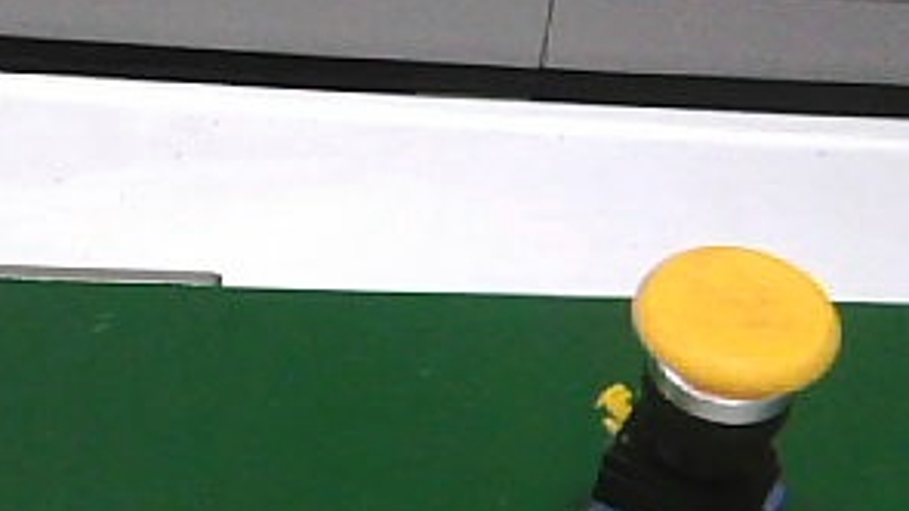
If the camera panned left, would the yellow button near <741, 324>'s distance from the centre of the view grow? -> yes
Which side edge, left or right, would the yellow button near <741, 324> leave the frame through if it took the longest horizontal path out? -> left
